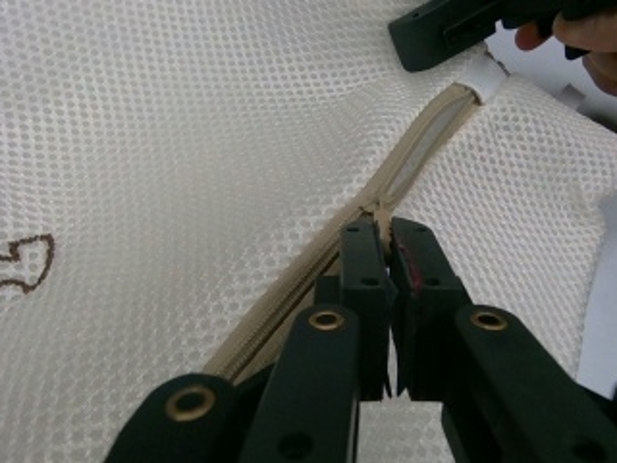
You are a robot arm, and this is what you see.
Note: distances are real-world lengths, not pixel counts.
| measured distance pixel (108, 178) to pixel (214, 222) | 2.0in. |
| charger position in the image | Not found. |
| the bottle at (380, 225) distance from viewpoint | No bottle visible. |
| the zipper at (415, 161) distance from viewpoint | 6.3in. |
